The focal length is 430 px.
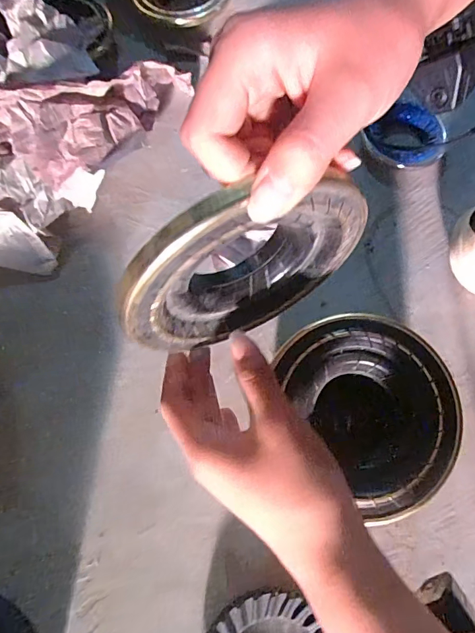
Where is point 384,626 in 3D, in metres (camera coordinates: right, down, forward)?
(0.055, 0.113, 0.156)

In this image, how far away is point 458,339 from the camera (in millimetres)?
404

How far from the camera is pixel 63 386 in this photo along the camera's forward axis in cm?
42.6

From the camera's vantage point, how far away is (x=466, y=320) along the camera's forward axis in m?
0.410

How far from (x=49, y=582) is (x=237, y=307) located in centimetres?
28.9

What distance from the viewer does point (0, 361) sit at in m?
0.439

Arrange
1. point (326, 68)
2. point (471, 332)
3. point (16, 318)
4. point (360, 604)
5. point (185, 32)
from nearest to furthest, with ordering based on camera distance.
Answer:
point (326, 68)
point (360, 604)
point (471, 332)
point (16, 318)
point (185, 32)

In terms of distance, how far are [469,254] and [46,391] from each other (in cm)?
42.2

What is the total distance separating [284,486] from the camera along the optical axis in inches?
7.29

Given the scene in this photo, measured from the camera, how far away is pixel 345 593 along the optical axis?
0.164m

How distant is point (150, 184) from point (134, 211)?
0.037 metres

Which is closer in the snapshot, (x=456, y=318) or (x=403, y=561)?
(x=403, y=561)

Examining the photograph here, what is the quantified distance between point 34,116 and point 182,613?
0.448 meters

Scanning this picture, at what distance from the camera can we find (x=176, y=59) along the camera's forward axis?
55.1 centimetres

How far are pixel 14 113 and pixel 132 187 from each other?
0.123 metres

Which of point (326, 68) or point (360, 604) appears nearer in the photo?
point (326, 68)

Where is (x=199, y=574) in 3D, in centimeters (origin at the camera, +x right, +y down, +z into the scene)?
(-2.7, 20.9, 36.5)

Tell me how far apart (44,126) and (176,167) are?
5.29 inches

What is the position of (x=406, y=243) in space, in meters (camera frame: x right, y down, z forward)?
(0.183, -0.079, 0.438)

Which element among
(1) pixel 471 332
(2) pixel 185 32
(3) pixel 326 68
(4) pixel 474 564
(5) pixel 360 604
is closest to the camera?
(3) pixel 326 68

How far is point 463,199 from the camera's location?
46.7cm

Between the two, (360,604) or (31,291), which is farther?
(31,291)

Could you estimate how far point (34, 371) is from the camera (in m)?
0.433
